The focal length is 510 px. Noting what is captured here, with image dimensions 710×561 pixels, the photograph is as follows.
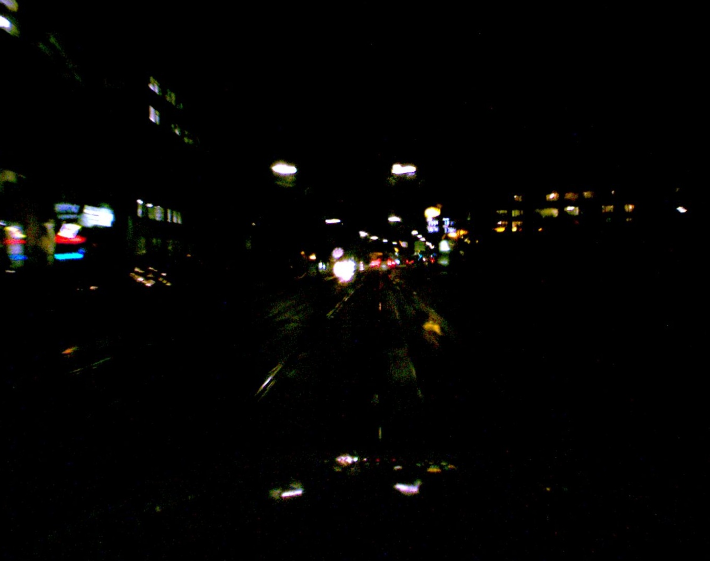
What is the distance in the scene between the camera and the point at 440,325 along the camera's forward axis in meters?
12.2

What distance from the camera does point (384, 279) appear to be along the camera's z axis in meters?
53.2

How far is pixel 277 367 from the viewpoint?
25.6 ft

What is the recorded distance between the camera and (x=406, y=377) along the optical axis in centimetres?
701

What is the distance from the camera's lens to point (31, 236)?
32275mm

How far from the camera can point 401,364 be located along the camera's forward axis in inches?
301

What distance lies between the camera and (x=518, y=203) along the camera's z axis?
3043 cm

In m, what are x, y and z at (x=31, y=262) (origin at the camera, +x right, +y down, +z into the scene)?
(-19.57, -1.15, 32.43)

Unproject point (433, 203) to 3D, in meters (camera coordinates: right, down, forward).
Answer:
(10.00, -8.96, 59.99)

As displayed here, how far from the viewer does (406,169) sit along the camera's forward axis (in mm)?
35096

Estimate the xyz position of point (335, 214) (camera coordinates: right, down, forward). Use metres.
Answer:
(-1.01, -4.54, 35.49)

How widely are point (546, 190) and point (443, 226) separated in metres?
37.8

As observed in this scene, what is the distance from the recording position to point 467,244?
41.2m
